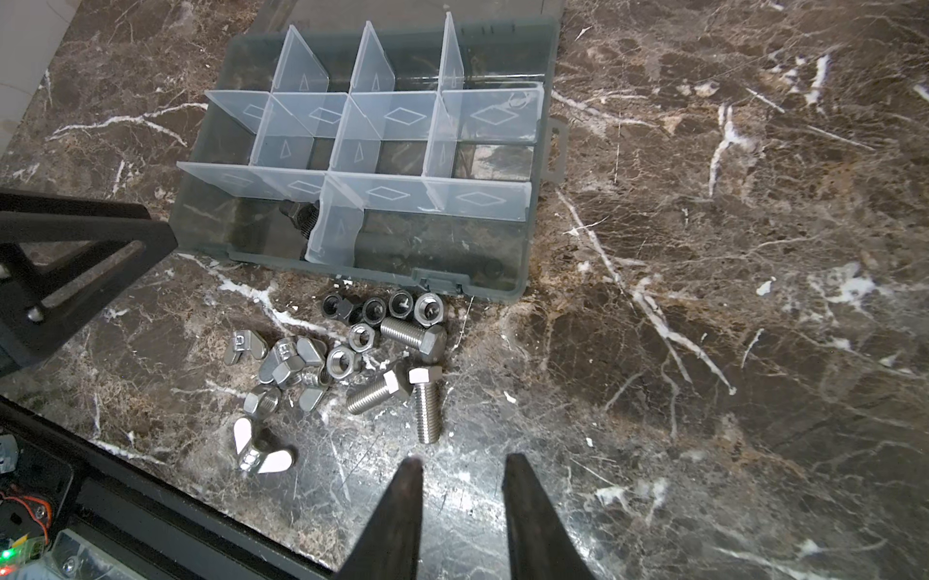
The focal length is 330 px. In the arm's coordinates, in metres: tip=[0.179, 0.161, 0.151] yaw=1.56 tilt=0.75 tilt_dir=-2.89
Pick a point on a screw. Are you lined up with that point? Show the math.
Screw: pixel (427, 341)
Spot straight below the gripper: (509, 414)
Gap right in the picture ≈ -0.053 m
Gap up in the picture ≈ 0.047 m
Picture right, in the arm's axes = (cos(yaw), sin(yaw)) = (cos(1.56), sin(1.56)) = (0.011, 1.000)
Picture up, in the arm's axes = (-sin(yaw), cos(yaw)) = (-1.000, 0.011)
Move = gap right * picture right + gap up * picture up = -0.053 * (0.011, 1.000) + 0.047 * (-1.000, 0.011) = (-0.048, -0.052) m
Goal = tip + move = (0.179, 0.161) + (-0.048, -0.052) = (0.131, 0.109) m
Length of the move = sqrt((-0.048)^2 + (-0.052)^2) = 0.071 m
Lined up (within 0.02 m)? 0.071 >= 0.02, so no
